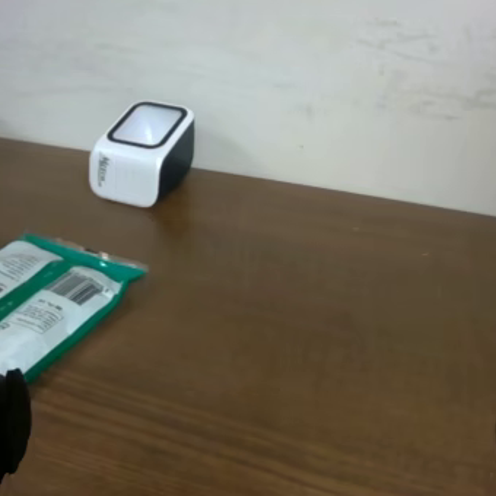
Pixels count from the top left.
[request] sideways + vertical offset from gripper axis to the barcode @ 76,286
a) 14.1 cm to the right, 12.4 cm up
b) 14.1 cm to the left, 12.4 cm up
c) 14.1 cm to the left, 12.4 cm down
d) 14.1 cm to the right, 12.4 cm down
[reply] c
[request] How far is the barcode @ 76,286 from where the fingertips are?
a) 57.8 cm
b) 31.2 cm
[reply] b
